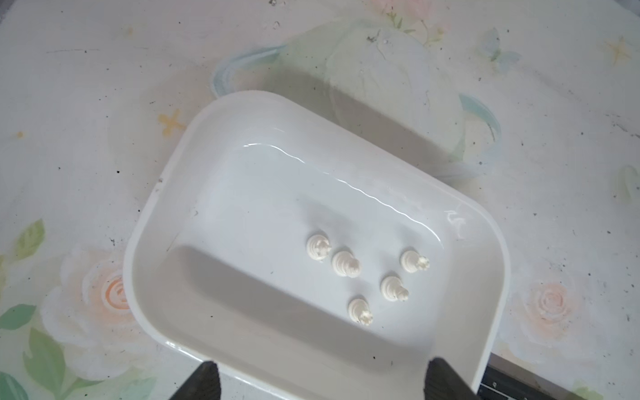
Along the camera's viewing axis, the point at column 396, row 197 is 0.257 metres out.
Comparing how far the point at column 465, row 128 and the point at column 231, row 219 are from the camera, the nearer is the point at column 231, row 219.
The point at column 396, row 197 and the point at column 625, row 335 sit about 0.275 metres from each other.
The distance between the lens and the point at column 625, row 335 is 0.297 metres.
